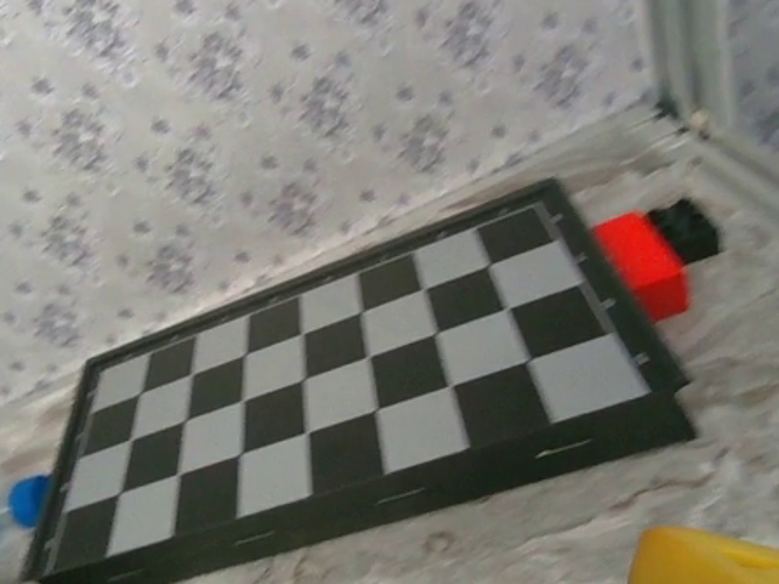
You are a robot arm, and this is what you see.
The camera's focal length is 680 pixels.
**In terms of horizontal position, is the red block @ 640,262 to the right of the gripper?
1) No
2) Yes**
2

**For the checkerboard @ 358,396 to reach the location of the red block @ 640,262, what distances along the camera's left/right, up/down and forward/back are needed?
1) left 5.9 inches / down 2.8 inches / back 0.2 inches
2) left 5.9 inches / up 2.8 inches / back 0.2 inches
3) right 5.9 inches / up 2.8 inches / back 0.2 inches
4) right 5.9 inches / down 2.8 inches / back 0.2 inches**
3

